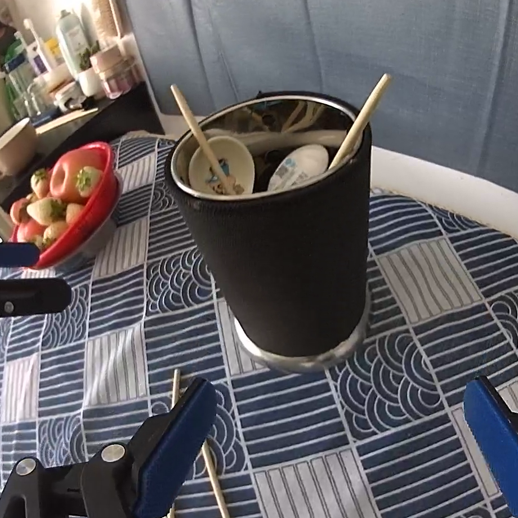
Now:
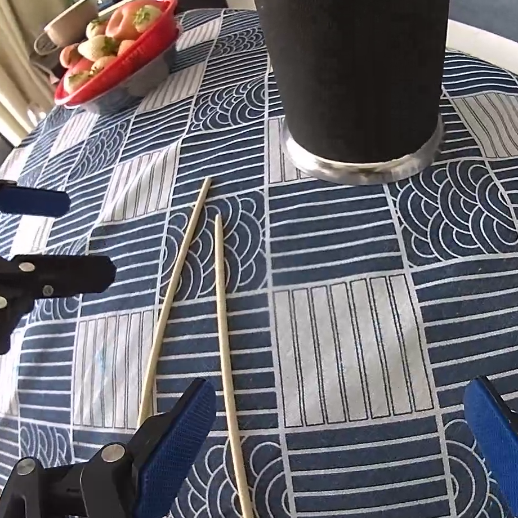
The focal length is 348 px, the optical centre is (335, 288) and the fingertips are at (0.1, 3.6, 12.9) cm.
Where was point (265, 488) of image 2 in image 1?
out of view
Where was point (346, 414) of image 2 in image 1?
out of view
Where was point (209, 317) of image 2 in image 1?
[208, 494]
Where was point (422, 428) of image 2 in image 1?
out of view
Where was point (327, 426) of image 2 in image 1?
out of view
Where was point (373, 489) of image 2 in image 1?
out of view
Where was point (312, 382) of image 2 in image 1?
out of view
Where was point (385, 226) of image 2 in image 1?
[331, 411]
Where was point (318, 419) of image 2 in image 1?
out of view
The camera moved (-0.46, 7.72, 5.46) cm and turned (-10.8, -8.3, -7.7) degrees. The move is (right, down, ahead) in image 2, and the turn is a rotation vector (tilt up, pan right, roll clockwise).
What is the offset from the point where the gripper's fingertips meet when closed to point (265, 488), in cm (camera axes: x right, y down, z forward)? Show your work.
Match in image 1: out of view, so can't triangulate
Depth by eye ≈ 14.3 cm
Right of the camera ≈ -3.3 cm
Down from the camera ≈ 9.5 cm
Offset = (right, down, depth) − fingertips = (-3.3, 9.5, 14.3) − (0.1, 3.6, 12.9) = (-3.4, 5.9, 1.4) cm
Between the fingers? no
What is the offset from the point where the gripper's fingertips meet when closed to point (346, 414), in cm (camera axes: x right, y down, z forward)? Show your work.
Match in image 1: out of view, so can't triangulate
Depth by eye ≈ 15.5 cm
Right of the camera ≈ 0.5 cm
Down from the camera ≈ 5.9 cm
Offset = (right, down, depth) − fingertips = (0.5, 5.9, 15.5) − (0.1, 3.6, 12.9) = (0.4, 2.3, 2.6) cm
Between the fingers? no
